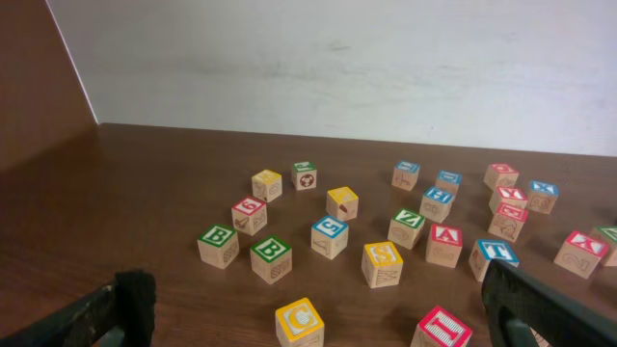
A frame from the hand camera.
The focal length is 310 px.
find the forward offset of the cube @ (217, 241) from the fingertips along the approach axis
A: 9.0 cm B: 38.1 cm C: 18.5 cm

C: 18.5 cm

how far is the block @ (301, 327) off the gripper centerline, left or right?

0.6 cm left

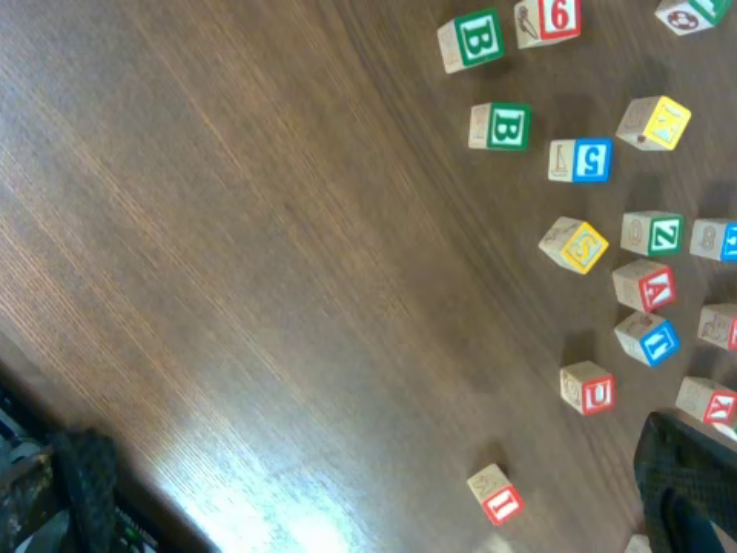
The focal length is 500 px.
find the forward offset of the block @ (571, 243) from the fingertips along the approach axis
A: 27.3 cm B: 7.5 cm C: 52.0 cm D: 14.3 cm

A: 27.3 cm

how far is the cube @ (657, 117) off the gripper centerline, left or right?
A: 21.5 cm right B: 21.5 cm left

A: 21.5 cm right

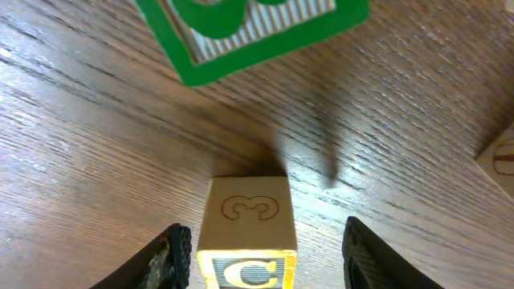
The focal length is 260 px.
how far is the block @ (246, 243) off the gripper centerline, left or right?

0.2 cm left

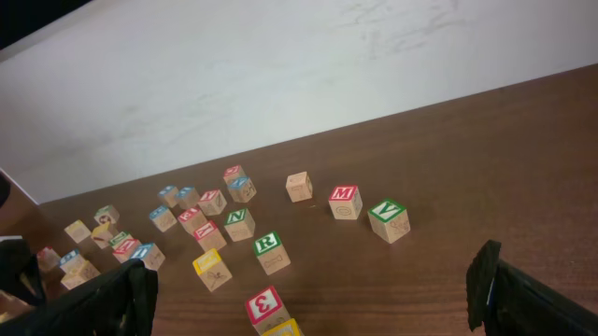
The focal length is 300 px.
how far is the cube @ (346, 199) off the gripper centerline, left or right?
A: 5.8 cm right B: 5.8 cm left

A: 5.8 cm right

